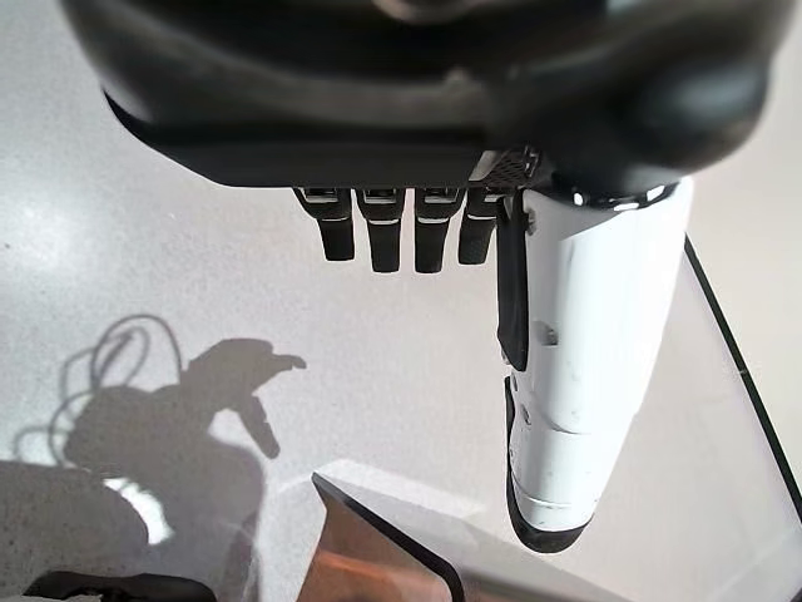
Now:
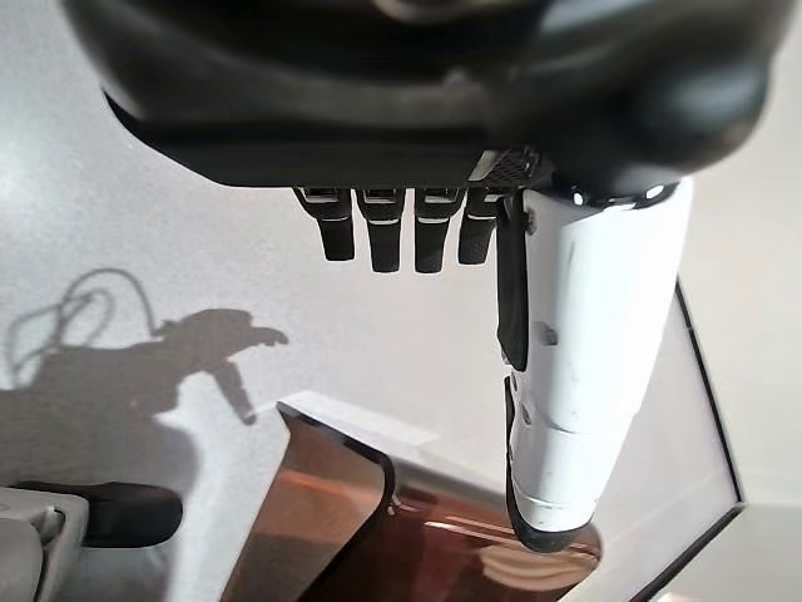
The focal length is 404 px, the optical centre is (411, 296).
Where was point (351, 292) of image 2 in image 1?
[386, 351]
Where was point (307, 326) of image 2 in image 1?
[343, 389]
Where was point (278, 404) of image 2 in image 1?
[313, 476]
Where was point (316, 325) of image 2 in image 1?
[351, 388]
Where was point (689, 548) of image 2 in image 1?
out of view
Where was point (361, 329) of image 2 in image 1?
[397, 389]
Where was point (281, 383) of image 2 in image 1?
[316, 451]
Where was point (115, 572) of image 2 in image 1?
out of view
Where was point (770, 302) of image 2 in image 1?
out of view
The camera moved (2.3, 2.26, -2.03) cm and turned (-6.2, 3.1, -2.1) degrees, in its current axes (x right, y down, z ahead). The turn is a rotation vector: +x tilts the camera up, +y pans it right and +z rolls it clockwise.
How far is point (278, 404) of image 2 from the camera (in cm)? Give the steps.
In image 1: (313, 476)
Lens distortion: small
With the camera's turn undone = (313, 476) rotated by (6.2, -3.1, 2.1) degrees = (288, 424)
Parallax in y = 424 - 404 = 20 px
Pixels from centre = 424 - 296 = 128 px
Depth = (focal length × move down - pixels from centre × move ahead) / parallax = (404 × 2.26 - 128 × (-2.03)) / 20 = (913.04 - (-259.84)) / 20 = 1172.88 / 20 = 58.6 cm
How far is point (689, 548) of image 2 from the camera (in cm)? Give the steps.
In image 1: out of view, so can't triangulate
Depth by eye ≈ 115.7 cm
